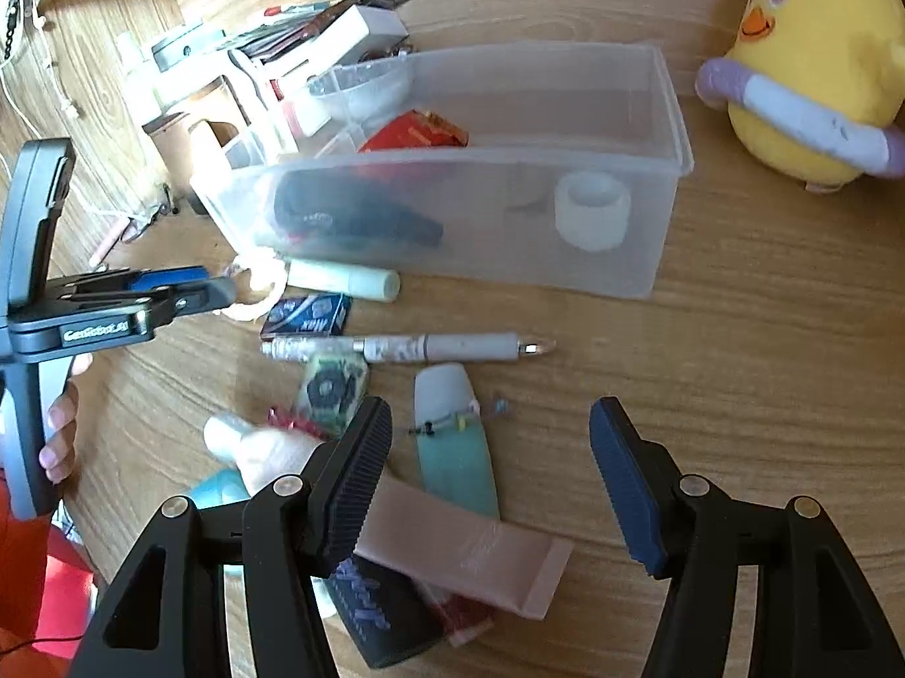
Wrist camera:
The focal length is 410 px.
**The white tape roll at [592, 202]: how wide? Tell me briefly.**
Maybe 28mm.

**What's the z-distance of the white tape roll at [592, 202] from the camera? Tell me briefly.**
143mm.

